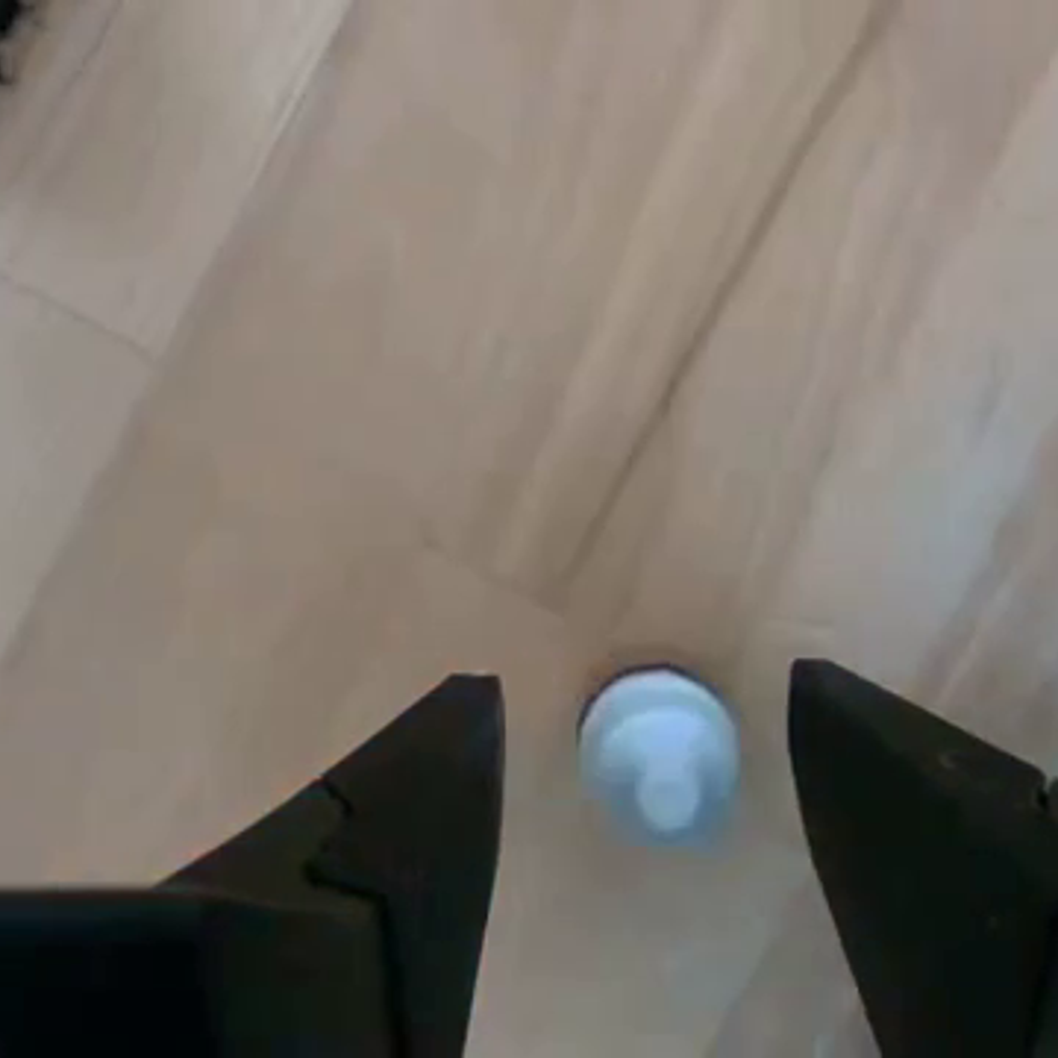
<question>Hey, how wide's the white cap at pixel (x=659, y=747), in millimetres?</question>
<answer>20 millimetres</answer>
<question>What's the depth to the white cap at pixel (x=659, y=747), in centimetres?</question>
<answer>11.8 centimetres</answer>
